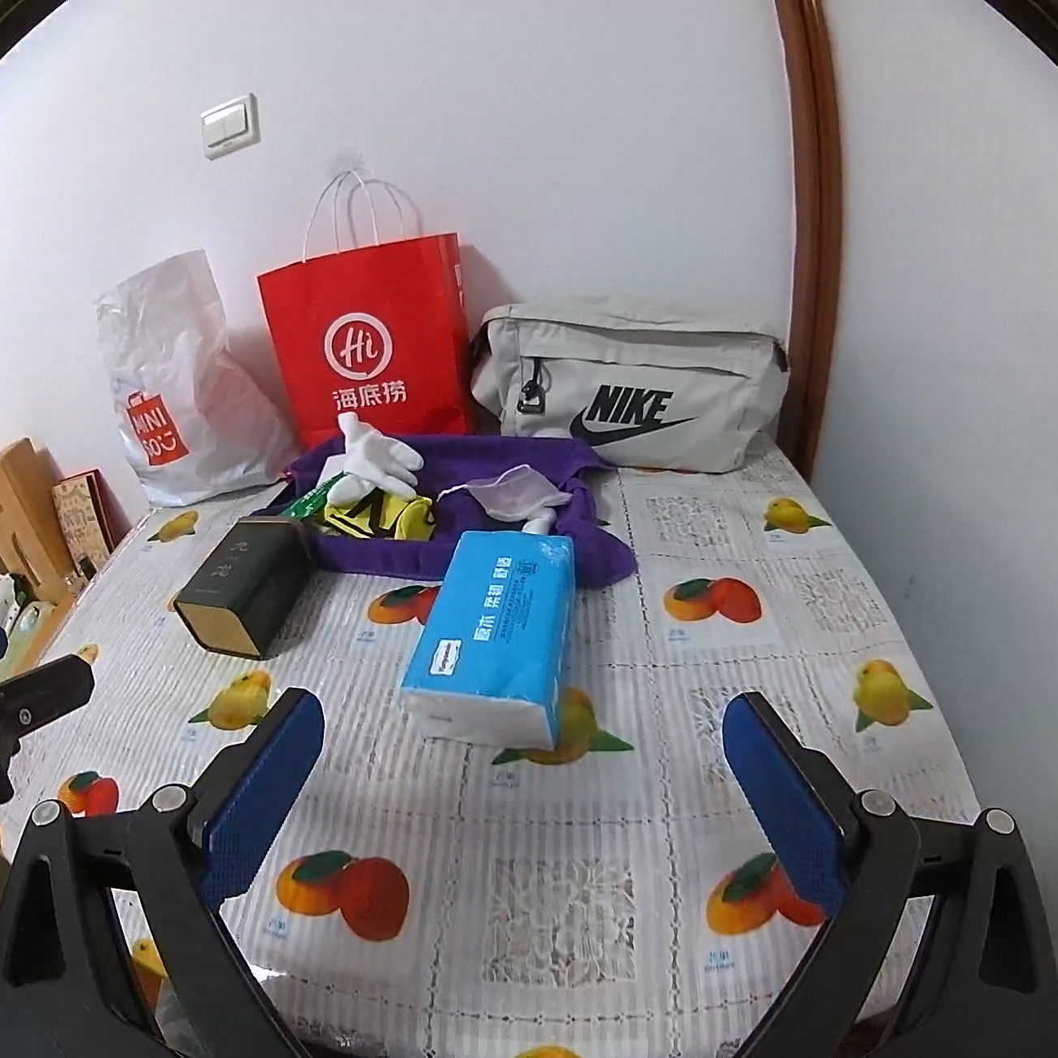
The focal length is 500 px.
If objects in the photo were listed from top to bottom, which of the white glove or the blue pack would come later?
the blue pack
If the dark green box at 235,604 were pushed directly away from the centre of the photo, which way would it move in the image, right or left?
left
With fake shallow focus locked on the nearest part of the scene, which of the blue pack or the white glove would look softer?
the white glove
